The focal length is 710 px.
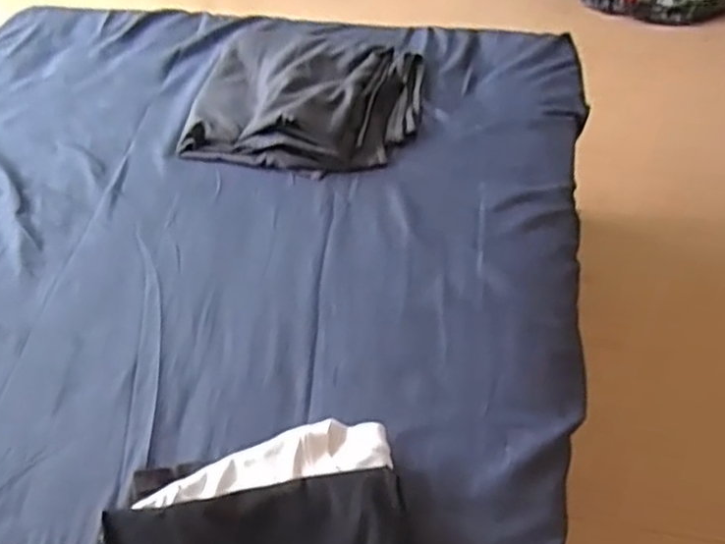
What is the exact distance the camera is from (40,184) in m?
0.939

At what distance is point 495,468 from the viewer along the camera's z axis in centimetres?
65.3

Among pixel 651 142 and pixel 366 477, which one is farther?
pixel 651 142

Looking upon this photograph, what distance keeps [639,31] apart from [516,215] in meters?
1.098

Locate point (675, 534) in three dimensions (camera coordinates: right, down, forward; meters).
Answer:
(0.412, 0.351, 0.954)

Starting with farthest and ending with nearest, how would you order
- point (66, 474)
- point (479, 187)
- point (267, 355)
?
point (479, 187), point (267, 355), point (66, 474)

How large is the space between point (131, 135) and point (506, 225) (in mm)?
536

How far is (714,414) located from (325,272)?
0.564 meters

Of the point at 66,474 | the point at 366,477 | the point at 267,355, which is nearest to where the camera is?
the point at 366,477

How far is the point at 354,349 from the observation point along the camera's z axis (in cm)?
74.9

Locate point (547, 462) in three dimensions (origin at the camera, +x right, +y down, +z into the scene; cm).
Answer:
(17.1, 18.0, 66.6)

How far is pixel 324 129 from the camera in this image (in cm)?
93.6

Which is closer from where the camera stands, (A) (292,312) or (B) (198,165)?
(A) (292,312)

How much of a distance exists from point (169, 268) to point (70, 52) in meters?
0.561

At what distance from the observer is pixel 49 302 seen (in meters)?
0.803

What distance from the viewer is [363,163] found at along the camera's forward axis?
37.90 inches

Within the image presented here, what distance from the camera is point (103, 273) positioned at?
83.6cm

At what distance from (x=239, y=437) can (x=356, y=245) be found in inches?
11.11

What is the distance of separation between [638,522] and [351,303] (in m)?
0.520

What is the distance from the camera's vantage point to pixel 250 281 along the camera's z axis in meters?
0.818

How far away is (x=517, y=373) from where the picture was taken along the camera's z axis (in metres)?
0.728

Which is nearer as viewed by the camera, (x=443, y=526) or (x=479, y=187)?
(x=443, y=526)

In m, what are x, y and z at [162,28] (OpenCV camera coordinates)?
(-0.334, -0.395, 1.203)
